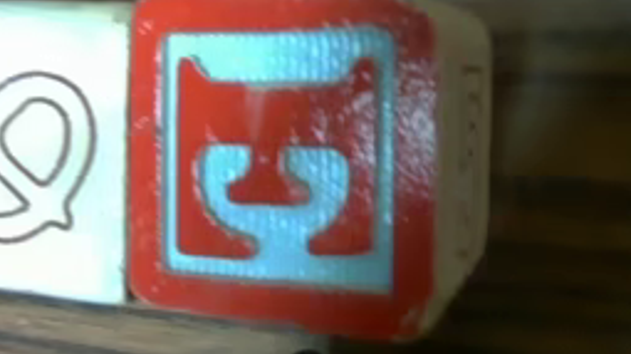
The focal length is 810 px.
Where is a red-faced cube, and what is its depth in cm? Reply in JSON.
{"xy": [308, 92], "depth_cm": 7.1}
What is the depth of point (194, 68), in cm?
7.4
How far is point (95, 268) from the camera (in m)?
0.08
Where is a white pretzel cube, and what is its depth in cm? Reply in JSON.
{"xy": [6, 70], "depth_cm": 8.0}
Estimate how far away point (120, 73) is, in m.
0.08
